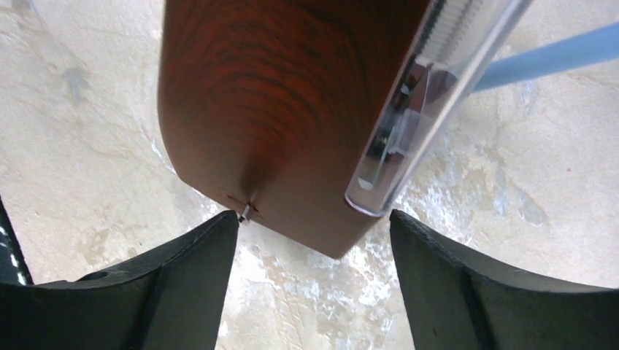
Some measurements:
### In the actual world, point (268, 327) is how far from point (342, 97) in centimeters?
18.2 cm

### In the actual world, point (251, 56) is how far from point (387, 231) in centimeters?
15.7 cm

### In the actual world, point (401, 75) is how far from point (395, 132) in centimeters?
2.0 cm

